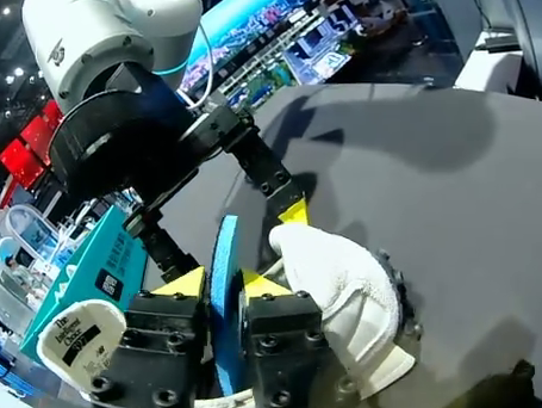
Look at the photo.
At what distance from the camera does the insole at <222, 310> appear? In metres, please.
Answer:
0.09
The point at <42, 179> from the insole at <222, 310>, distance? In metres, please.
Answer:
5.85
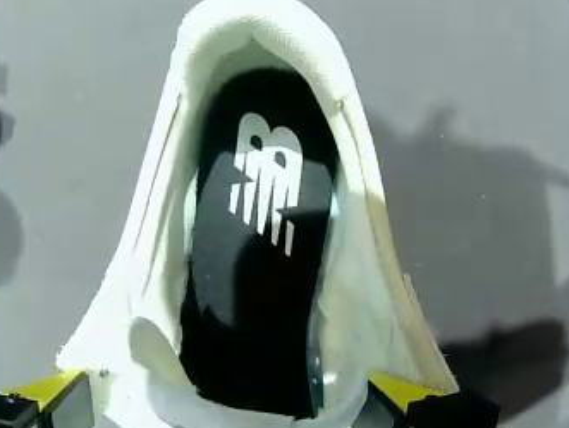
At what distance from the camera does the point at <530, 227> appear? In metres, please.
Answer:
0.20
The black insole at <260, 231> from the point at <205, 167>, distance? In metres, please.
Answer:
0.04
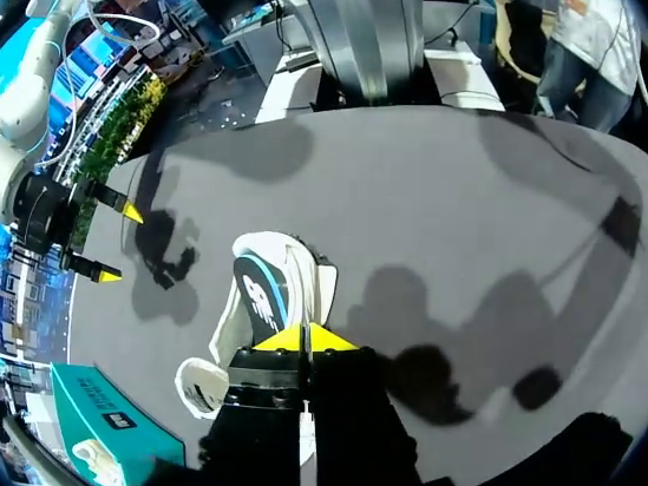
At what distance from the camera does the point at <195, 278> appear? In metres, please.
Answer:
0.36
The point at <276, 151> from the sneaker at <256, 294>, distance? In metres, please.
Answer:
0.27
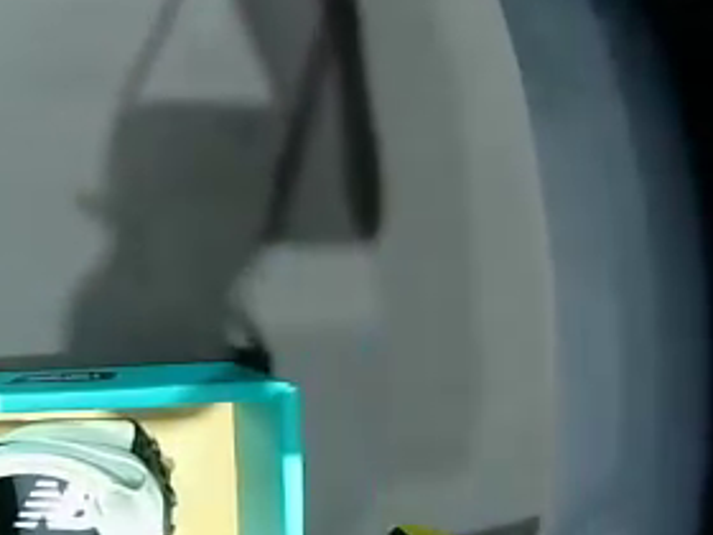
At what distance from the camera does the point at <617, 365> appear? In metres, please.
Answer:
1.34
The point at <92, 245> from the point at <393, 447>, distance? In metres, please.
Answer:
0.26
